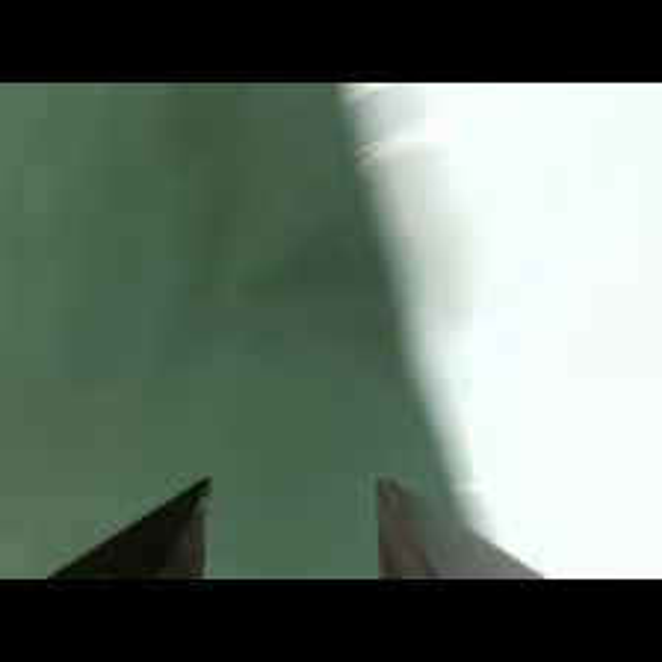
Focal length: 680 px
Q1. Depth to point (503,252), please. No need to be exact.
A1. roughly 21 centimetres

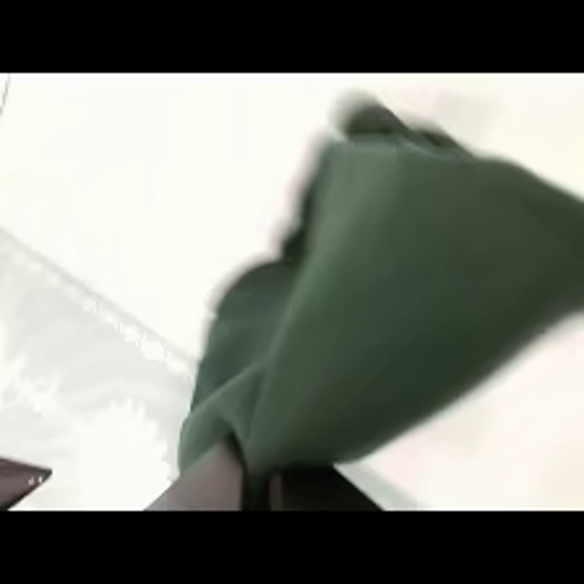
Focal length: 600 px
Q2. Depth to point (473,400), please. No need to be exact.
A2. roughly 36 centimetres

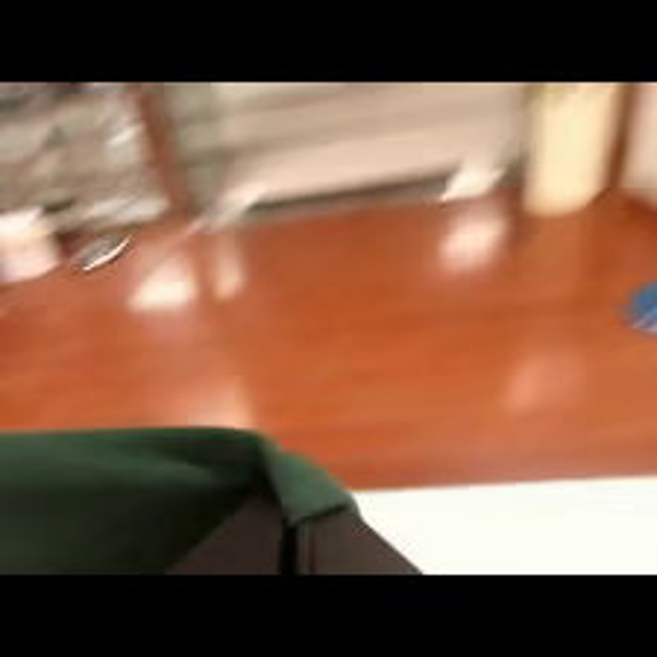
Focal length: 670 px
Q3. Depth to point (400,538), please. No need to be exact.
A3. roughly 78 centimetres

